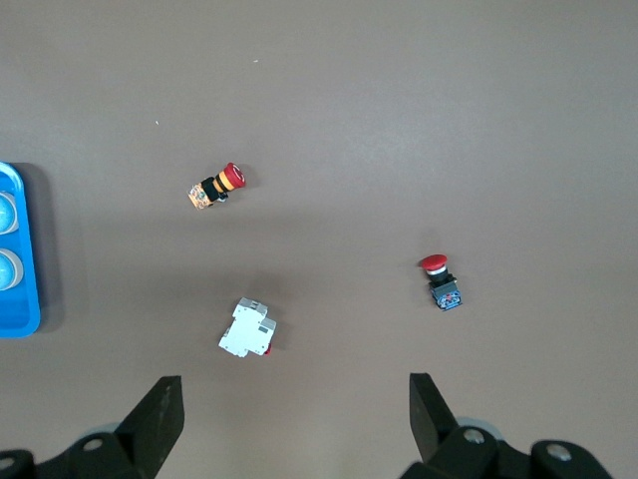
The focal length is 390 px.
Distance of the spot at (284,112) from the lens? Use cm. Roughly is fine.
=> 55cm, roughly.
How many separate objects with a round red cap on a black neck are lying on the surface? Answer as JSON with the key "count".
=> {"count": 2}
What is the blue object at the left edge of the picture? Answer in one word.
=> Tray
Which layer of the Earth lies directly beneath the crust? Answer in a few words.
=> The mantle
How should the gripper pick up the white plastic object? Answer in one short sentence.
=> Close the fingers gently on two opposite sides of its body and lift it straight up.
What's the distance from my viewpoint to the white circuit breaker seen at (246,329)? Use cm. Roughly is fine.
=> About 57cm from the camera.
